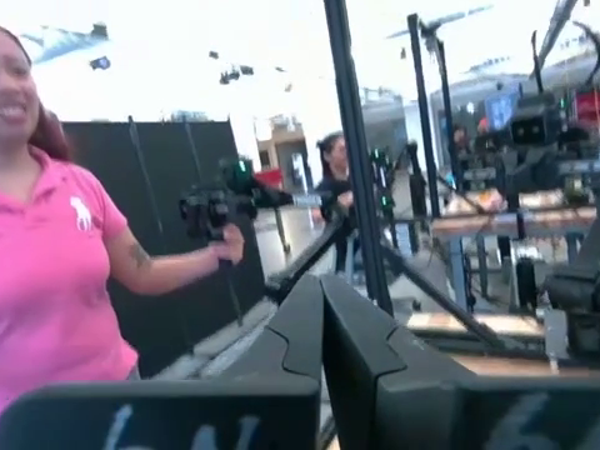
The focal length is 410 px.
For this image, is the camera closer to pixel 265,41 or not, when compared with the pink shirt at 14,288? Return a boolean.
false
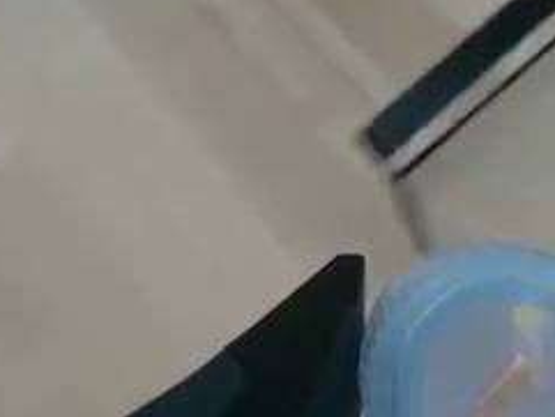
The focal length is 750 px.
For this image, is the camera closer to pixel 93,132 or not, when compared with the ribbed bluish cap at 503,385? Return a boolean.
false
